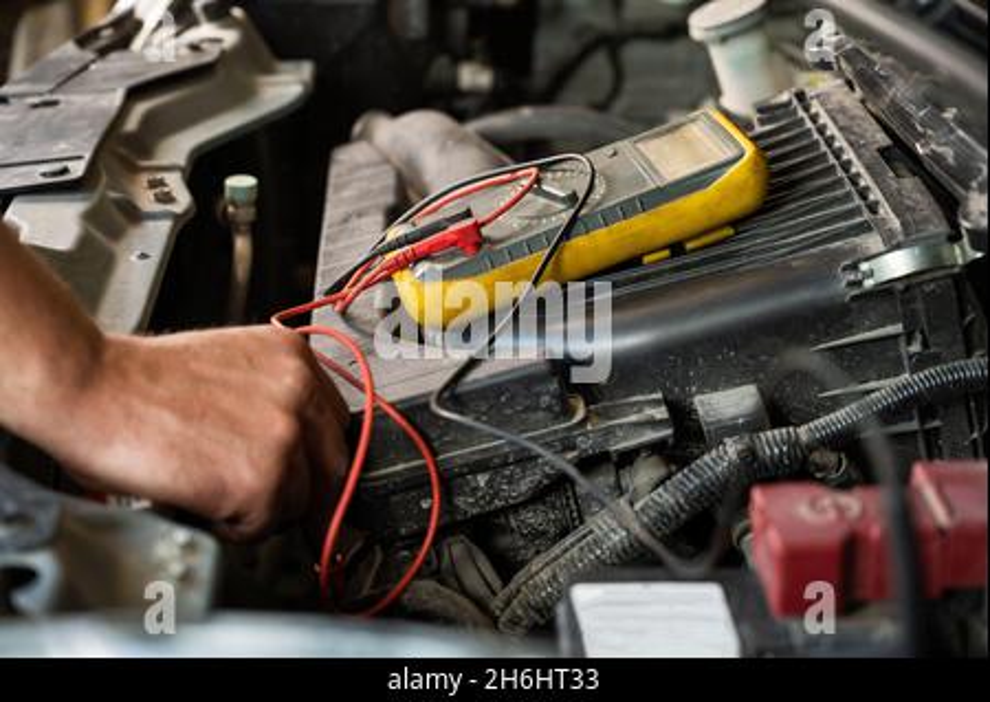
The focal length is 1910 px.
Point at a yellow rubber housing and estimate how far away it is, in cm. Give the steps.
Pixel: (601, 243)
Opposite edges: (408, 313), (764, 177)
Size in the image = sqrt((764 - 408)^2 + (313 - 177)^2) = 381 px
Physical size: about 17.5 cm
Depth = focal length * physical size / size in the image = 1910 * 17.5 / 381 = 87.7 cm
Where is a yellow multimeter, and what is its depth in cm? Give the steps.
Pixel: (610, 221)
Opposite edges: (403, 300), (755, 150)
Size in the image = sqrt((755 - 403)^2 + (300 - 150)^2) = 383 px
Physical size: about 17.5 cm
Depth = focal length * physical size / size in the image = 1910 * 17.5 / 383 = 87.3 cm
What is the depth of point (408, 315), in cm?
88.9
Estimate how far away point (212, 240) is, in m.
1.112
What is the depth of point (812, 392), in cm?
85.1
